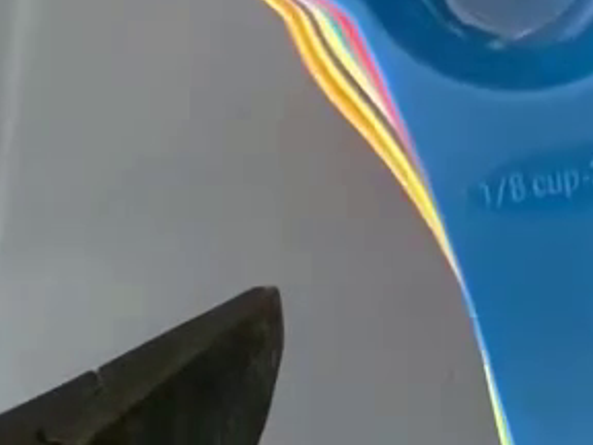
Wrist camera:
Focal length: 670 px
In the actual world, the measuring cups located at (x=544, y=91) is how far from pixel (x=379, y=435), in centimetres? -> 11.0 cm
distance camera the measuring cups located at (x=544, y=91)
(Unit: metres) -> 0.085 m
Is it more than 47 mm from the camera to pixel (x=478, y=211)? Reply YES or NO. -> YES
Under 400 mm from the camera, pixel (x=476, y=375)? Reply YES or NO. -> YES
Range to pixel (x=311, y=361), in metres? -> 0.170 m
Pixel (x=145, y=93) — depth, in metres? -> 0.169 m
